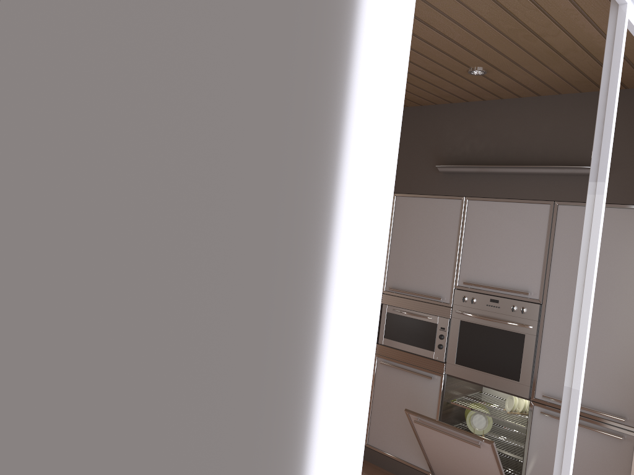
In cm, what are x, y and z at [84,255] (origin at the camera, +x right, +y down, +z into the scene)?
(-21, 2, 49)

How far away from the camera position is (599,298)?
3136mm

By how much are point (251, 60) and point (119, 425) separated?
398mm

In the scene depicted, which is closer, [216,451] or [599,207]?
[216,451]

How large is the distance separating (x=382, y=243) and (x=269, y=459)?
353 millimetres

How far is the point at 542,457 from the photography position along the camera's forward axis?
3.30m

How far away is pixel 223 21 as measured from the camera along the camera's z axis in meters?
0.57

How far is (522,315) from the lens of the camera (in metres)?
3.42

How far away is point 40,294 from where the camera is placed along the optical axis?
462 mm

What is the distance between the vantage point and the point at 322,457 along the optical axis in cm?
75

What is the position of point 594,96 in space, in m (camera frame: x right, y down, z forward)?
(1.62, -0.83, 3.21)

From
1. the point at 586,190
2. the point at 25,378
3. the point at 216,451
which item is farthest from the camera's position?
the point at 586,190

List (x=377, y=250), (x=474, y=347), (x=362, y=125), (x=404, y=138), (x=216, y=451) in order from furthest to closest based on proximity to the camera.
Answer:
(x=404, y=138)
(x=474, y=347)
(x=377, y=250)
(x=362, y=125)
(x=216, y=451)

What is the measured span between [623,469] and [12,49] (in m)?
3.50

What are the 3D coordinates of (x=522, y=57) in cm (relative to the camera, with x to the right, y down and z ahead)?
(104, -91, 278)

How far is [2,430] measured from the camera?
452 millimetres

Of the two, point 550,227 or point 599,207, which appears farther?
point 550,227

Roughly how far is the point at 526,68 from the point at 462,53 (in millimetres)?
396

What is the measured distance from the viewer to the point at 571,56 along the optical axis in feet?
8.80

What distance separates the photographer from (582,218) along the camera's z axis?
127 inches

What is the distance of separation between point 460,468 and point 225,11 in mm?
3516

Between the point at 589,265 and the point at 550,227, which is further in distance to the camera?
the point at 550,227

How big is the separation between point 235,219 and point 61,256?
0.62ft
